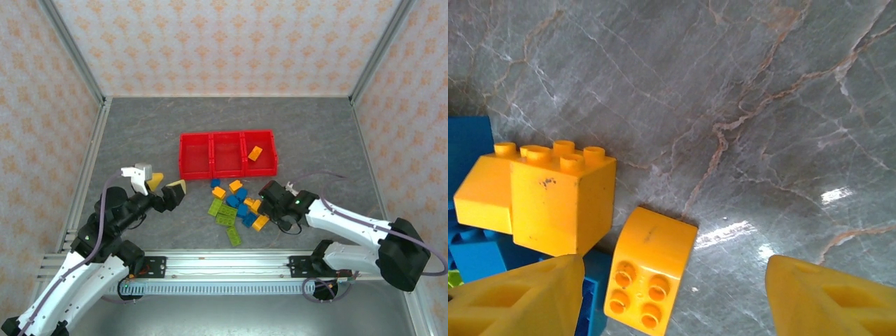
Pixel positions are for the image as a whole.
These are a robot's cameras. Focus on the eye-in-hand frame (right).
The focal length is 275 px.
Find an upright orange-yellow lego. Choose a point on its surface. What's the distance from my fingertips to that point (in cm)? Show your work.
Where the fingertips would meet: pixel (675, 268), depth: about 9.3 cm
Upright orange-yellow lego: pixel (553, 203), depth: about 10.7 cm
Forward = object depth - fingertip depth = 10.7 - 9.3 = 1.4 cm
Right of the fingertips: about -4.8 cm
Down from the fingertips: about -2.0 cm
Total distance = sqrt(forward^2 + right^2 + down^2) = sqrt(1.4^2 + (-4.8)^2 + (-2.0)^2) = 5.4 cm
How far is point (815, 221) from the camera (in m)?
0.113
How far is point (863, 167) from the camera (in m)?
0.103
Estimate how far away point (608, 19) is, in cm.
11.5
